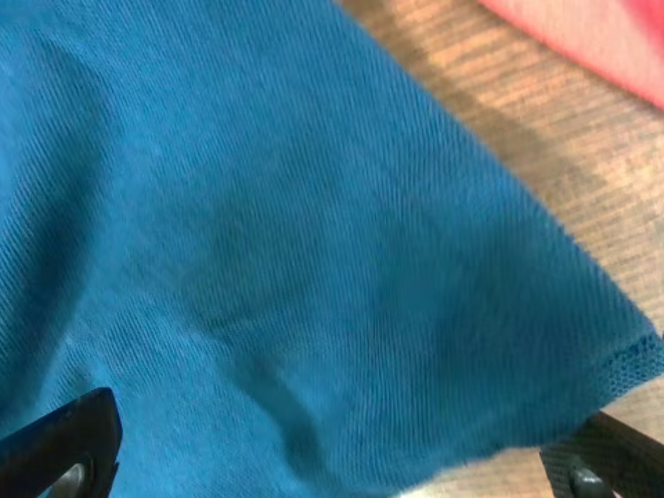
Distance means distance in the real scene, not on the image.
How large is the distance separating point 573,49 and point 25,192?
133 mm

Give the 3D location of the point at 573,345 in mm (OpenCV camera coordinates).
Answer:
(47, 19, 86)

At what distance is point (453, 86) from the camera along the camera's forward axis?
0.092 m

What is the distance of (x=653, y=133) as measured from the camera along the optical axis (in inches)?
3.30

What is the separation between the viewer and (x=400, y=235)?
0.097 meters

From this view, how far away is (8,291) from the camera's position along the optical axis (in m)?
0.125

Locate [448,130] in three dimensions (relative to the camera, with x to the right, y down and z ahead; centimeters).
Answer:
(2.3, -2.4, 8.9)

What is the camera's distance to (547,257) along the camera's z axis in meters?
0.086

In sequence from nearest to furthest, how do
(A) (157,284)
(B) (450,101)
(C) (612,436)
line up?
(C) (612,436), (B) (450,101), (A) (157,284)

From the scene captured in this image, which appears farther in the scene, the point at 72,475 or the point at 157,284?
the point at 157,284

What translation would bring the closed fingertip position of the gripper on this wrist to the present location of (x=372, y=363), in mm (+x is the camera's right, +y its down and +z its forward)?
(8, -8, 10)

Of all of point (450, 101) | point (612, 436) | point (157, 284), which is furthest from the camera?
point (157, 284)

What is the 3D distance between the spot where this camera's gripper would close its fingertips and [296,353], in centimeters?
2.0

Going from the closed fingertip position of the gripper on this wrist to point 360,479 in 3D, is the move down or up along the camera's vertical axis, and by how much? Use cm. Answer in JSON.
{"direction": "down", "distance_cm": 2.2}

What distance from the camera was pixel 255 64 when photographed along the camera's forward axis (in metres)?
0.099

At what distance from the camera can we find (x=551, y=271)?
0.086 m

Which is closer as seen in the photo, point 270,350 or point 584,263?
point 584,263

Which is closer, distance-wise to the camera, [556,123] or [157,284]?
[556,123]

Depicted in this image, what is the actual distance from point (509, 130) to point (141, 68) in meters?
0.085

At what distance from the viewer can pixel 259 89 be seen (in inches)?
3.94

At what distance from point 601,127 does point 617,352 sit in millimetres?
43

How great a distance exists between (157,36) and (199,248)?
1.97 inches

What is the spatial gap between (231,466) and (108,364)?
0.044m

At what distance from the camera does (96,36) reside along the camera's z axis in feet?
0.352

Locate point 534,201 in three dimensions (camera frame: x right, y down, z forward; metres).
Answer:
(0.039, -0.009, 0.085)

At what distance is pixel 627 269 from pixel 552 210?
19mm

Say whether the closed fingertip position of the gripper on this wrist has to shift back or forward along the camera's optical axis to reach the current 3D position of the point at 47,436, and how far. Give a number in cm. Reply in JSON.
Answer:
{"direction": "back", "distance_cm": 2.3}
